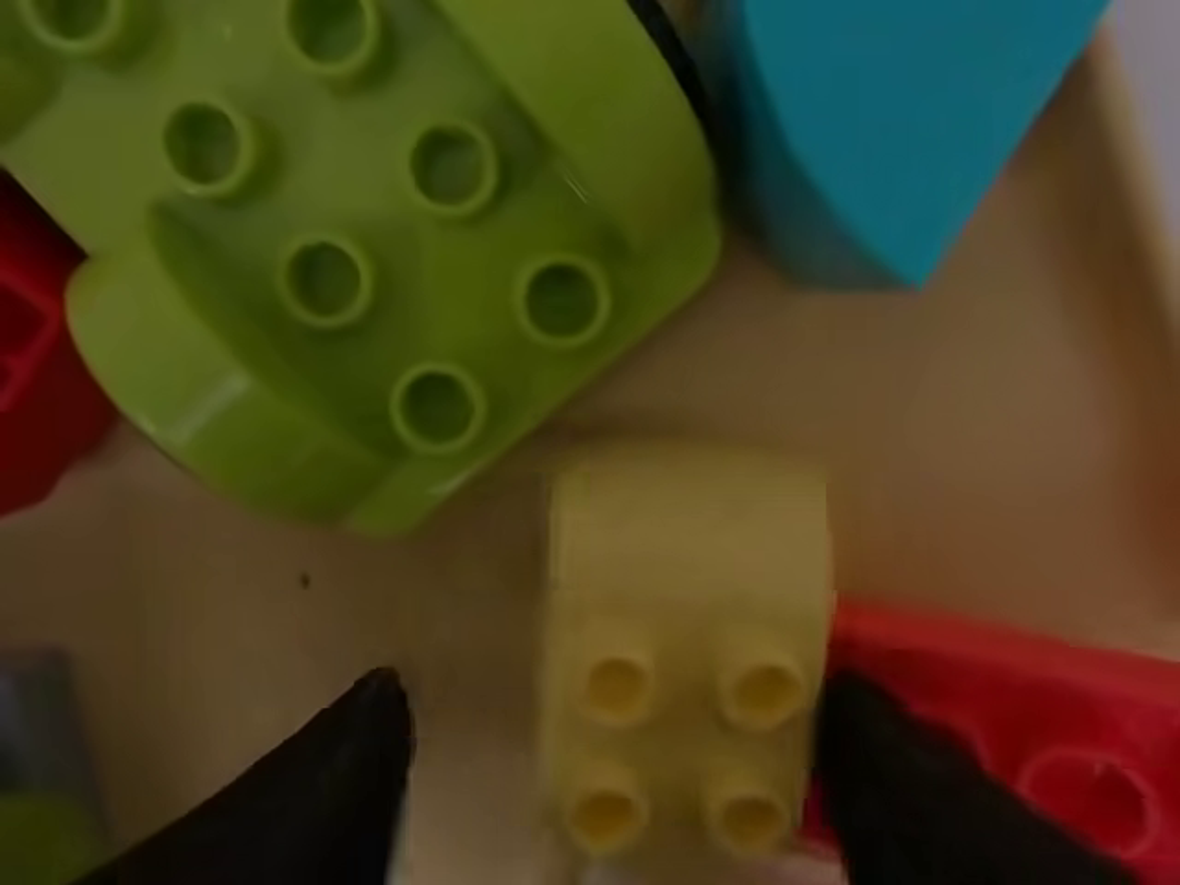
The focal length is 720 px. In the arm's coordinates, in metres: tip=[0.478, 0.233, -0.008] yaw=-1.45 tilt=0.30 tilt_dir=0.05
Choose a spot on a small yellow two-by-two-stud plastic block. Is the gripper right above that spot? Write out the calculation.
Small yellow two-by-two-stud plastic block: pixel (684, 554)
Where the gripper would land: (609, 710)
Offset right in the image ≈ 0.008 m
Offset up in the image ≈ 0.025 m
Image right, in the arm's axes = (cos(yaw), sin(yaw)) = (cos(-1.45), sin(-1.45)) = (0.121, -0.993)
Image up, in the arm's axes = (-sin(yaw), cos(yaw)) = (0.993, 0.121)
Move = offset right * image right + offset up * image up = 0.008 * (0.121, -0.993) + 0.025 * (0.993, 0.121) = (0.026, -0.005) m
Goal = tip + move = (0.478, 0.233) + (0.026, -0.005) = (0.504, 0.228) m
Distance to move = sqrt(0.026^2 + (-0.005)^2) = 0.026 m
Lined up (within 0.02 m)? 0.026 >= 0.02, so no
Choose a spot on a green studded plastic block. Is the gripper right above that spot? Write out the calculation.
Green studded plastic block: pixel (377, 238)
Where the gripper would land: (609, 710)
Offset right in the image ≈ -0.023 m
Offset up in the image ≈ 0.058 m
Image right, in the arm's axes = (cos(yaw), sin(yaw)) = (cos(-1.45), sin(-1.45)) = (0.121, -0.993)
Image up, in the arm's axes = (-sin(yaw), cos(yaw)) = (0.993, 0.121)
Move = offset right * image right + offset up * image up = -0.023 * (0.121, -0.993) + 0.058 * (0.993, 0.121) = (0.055, 0.030) m
Goal = tip + move = (0.478, 0.233) + (0.055, 0.030) = (0.533, 0.263) m
Distance to move = sqrt(0.055^2 + 0.030^2) = 0.063 m
Lined up (within 0.02 m)? 0.063 >= 0.02, so no
